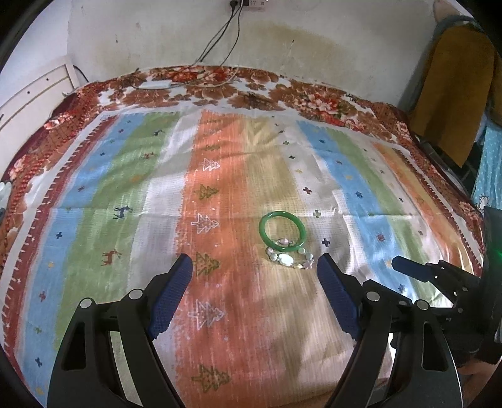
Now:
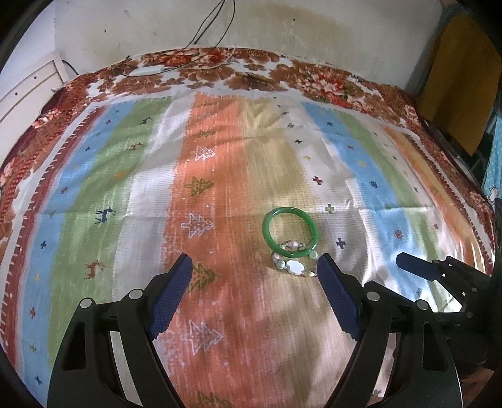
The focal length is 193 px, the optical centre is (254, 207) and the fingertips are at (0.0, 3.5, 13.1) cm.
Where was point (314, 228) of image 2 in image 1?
[302, 229]
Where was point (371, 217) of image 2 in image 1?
[354, 222]
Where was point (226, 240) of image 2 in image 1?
[229, 236]
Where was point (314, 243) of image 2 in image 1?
[302, 241]
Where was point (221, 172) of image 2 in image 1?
[225, 182]
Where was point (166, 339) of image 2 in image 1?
[176, 315]
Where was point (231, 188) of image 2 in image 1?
[233, 195]
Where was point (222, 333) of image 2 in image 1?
[224, 311]
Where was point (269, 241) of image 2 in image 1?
[265, 238]
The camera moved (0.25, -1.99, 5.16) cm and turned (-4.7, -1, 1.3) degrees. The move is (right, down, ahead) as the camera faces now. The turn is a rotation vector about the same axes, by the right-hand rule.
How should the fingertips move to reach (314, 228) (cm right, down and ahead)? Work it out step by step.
In image 1: (302, 229)
Lens distortion: small
With the camera's turn undone = (302, 229) rotated by (4.7, 1, -1.3) degrees = (306, 212)
Disparity in y = 212 - 228 = -16 px
Pixels from centre = 212 - 207 = 5 px
Depth = (focal length * move down - pixels from centre * move ahead) / disparity = (193 * (-1.99) - 5 * 5.16) / (-16) = (-384.07 - 25.8) / (-16) = -409.87 / (-16) = 25.6 cm
Right of the camera ≈ 8.2 cm
Down from the camera ≈ 3.0 cm
From the fingertips = (right, down, depth) - fingertips = (8.2, 3.0, 25.6) - (0.0, 3.5, 13.1) = (8.2, -0.5, 12.5) cm
If I closed now, would that point be between the fingertips? no
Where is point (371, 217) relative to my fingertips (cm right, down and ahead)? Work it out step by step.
In image 1: (354, 222)
Lens distortion: too large to triangulate
Estimated depth ≈ 28.4 cm
Right of the camera ≈ 19.7 cm
Down from the camera ≈ 1.6 cm
From the fingertips = (right, down, depth) - fingertips = (19.7, 1.6, 28.4) - (0.0, 3.5, 13.1) = (19.7, -1.9, 15.3) cm
If I closed now, would that point be between the fingertips? no
